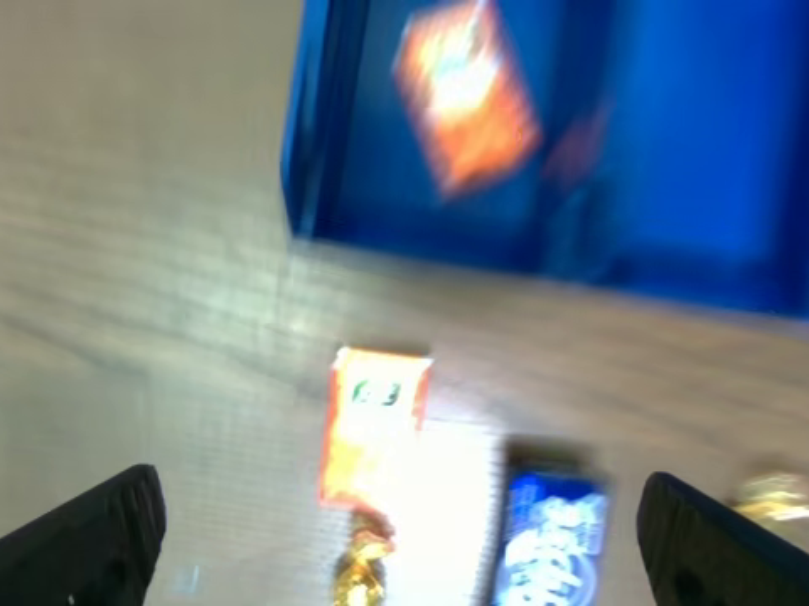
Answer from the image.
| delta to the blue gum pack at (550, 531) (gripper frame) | Right: 6.1 centimetres, down: 11.2 centimetres, forward: 9.4 centimetres. |
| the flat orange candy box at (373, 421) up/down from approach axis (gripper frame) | Down: 7.9 centimetres. |
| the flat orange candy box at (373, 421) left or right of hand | Left. |
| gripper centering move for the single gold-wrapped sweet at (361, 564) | Left: 1.9 centimetres, down: 14.1 centimetres. |
